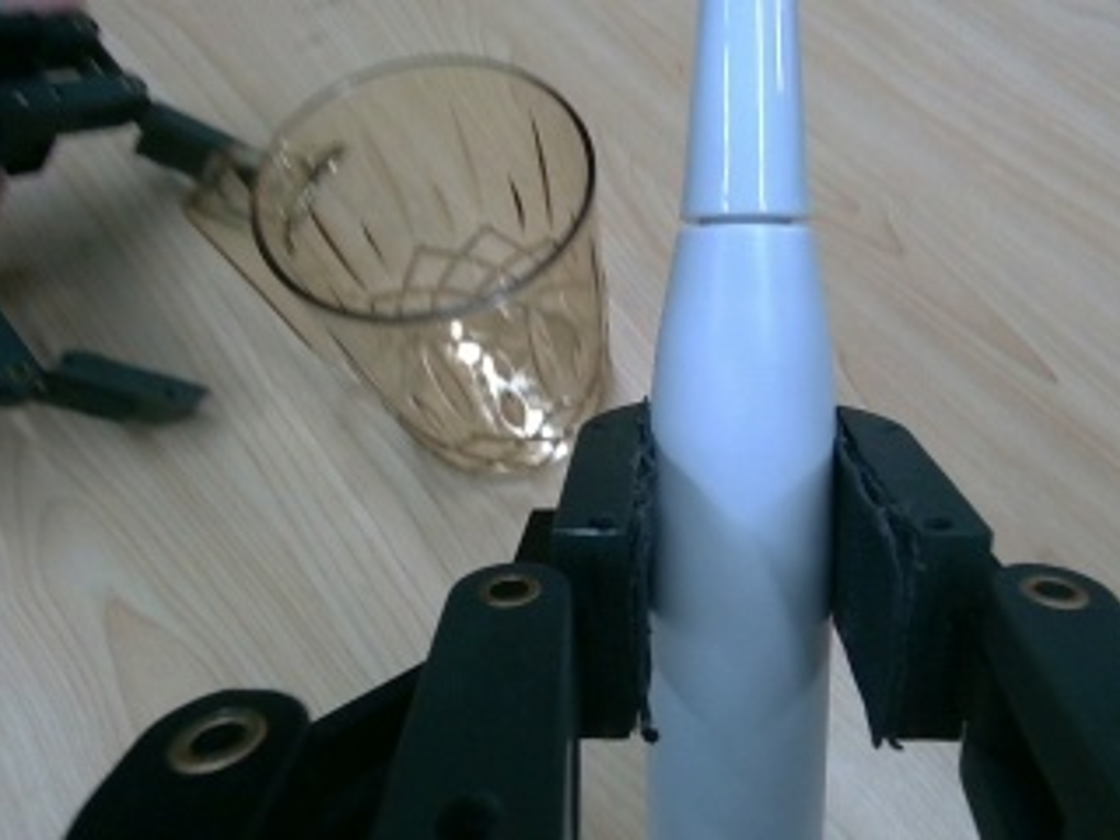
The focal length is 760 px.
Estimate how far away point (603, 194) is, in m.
0.299
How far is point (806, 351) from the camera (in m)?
0.089
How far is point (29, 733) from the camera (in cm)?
21.2
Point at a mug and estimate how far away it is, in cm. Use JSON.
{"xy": [442, 264], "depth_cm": 24.1}
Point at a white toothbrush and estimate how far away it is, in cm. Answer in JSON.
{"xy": [743, 421], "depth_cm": 8.7}
